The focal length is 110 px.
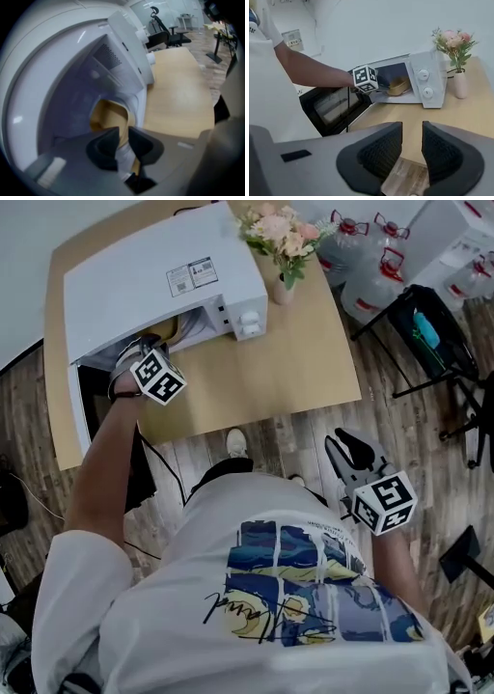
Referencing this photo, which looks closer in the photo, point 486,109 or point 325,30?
point 486,109

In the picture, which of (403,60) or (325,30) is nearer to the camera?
(403,60)

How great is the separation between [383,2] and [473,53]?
3.851 feet

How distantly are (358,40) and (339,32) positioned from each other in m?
0.547

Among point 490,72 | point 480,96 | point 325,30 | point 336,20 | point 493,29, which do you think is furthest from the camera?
point 325,30

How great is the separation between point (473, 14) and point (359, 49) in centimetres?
156.4

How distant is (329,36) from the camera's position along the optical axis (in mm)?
2127

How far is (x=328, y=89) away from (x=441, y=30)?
102.0 centimetres

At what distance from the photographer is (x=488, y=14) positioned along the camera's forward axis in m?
0.327

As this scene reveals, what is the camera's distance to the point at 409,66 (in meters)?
0.387

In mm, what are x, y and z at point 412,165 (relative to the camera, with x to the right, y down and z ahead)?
(102, 207, 291)

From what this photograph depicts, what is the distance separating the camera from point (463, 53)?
0.270 meters

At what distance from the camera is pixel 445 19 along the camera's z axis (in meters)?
0.620

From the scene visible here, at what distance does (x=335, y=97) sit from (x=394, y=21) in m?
1.032

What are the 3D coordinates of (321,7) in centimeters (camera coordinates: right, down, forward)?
(-132.4, -187.5, 194.6)

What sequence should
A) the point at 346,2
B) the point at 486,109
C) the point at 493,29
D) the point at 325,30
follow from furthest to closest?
the point at 325,30
the point at 346,2
the point at 493,29
the point at 486,109

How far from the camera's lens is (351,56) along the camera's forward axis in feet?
6.078

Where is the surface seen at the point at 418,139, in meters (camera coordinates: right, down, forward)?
(0.142, 0.143, 0.334)

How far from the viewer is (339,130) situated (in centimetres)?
55.1

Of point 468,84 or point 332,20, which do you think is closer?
point 468,84

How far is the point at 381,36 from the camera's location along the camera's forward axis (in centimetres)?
121.9

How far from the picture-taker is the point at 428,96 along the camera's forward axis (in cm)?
36.4

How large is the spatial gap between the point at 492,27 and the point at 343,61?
2.311 meters
